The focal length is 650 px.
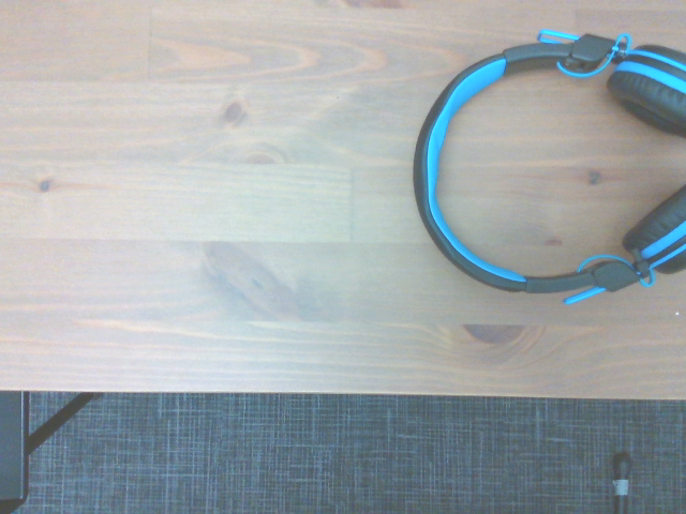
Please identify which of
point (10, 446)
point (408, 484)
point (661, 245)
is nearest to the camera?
point (661, 245)

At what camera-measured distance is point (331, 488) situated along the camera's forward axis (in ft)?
3.60

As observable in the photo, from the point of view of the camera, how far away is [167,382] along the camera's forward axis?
1.220 ft

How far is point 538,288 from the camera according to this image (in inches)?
13.55

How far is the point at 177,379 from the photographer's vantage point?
0.37 metres

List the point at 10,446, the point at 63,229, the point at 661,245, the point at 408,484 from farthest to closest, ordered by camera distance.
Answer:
1. the point at 408,484
2. the point at 10,446
3. the point at 63,229
4. the point at 661,245

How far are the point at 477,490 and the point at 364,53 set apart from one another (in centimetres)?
90.0

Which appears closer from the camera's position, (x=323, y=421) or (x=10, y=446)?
(x=10, y=446)

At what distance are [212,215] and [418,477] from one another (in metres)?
0.84

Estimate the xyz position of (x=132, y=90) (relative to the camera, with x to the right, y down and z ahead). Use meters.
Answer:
(-0.123, -0.093, 0.380)

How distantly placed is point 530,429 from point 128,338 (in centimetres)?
87.1

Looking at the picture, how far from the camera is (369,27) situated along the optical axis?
0.38m

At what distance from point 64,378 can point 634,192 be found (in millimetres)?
341

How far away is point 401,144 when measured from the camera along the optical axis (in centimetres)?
37.6

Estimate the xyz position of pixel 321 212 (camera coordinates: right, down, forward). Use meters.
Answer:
(-0.014, -0.022, 0.375)

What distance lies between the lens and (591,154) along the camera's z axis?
0.38 metres

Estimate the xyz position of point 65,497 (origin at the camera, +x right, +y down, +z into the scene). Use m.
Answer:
(-0.472, 0.418, 1.111)

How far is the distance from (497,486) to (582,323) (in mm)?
807

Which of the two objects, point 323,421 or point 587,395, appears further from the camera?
point 323,421

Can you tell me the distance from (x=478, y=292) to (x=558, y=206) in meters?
0.07

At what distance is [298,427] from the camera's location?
3.609 ft

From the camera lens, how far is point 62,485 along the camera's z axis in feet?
3.65

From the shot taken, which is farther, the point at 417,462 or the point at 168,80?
the point at 417,462
